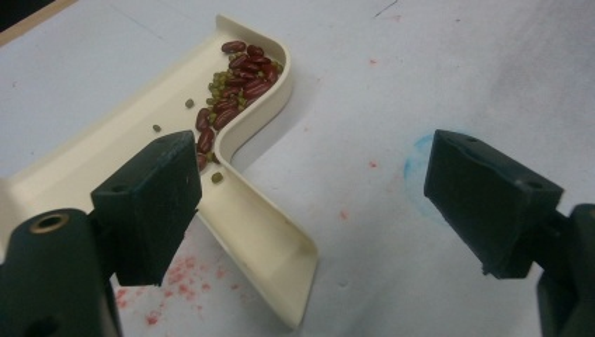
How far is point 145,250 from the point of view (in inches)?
2.84

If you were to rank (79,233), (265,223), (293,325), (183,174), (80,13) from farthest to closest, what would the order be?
(80,13)
(265,223)
(293,325)
(183,174)
(79,233)

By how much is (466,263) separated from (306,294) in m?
0.06

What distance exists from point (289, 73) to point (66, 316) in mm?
145

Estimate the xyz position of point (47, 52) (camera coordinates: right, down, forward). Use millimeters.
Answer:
(-223, -103, 268)

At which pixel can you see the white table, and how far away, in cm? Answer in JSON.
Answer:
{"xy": [435, 63], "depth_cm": 17.2}

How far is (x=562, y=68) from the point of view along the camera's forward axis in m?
0.15

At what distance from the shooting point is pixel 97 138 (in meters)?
0.20

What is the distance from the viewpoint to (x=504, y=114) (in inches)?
5.76

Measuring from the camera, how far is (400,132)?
0.501 feet

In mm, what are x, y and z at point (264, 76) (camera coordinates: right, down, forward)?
(-20, -56, 186)

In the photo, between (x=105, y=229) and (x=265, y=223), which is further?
(x=265, y=223)

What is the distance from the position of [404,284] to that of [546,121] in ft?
0.34

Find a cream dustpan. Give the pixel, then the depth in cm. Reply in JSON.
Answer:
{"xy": [105, 159], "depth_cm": 18.4}

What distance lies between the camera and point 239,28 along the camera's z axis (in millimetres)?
200

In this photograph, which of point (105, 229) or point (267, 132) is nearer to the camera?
point (105, 229)

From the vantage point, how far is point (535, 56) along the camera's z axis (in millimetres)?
160

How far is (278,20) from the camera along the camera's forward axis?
224 mm

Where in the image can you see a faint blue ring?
[416, 169]

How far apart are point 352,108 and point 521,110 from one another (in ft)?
0.27
